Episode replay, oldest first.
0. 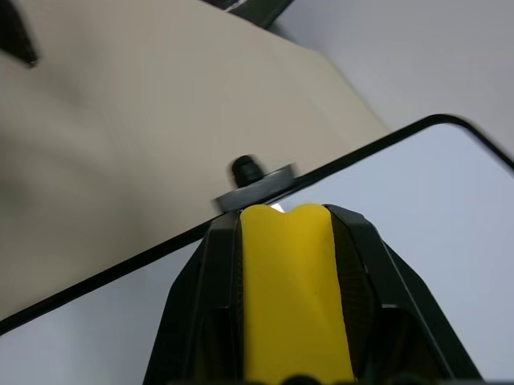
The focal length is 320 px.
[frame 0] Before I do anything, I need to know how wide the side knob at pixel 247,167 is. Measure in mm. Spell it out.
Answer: twelve millimetres
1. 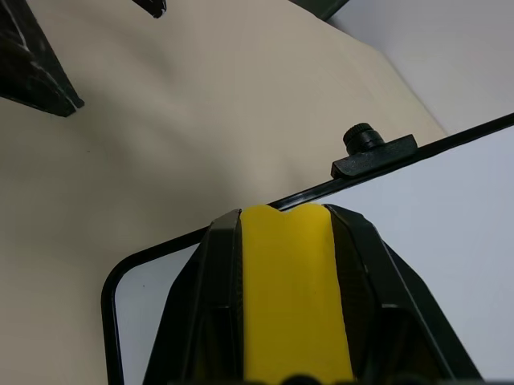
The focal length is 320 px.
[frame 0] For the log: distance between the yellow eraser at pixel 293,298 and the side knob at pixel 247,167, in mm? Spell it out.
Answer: sixty-four millimetres
